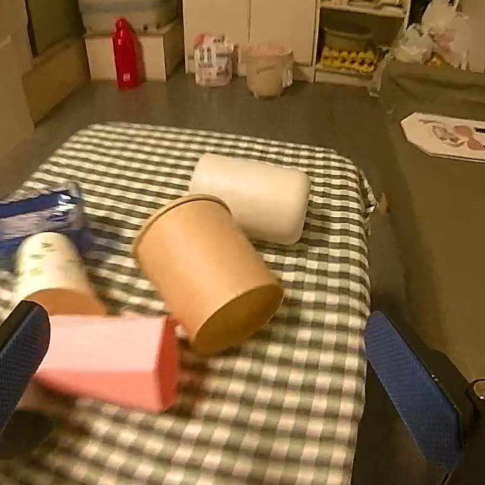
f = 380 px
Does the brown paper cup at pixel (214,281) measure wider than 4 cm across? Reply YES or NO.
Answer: YES
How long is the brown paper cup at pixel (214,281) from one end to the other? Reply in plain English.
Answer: I make the brown paper cup at pixel (214,281) about 11.1 cm.
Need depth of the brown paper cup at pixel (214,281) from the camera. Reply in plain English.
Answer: Close to 23.1 cm.
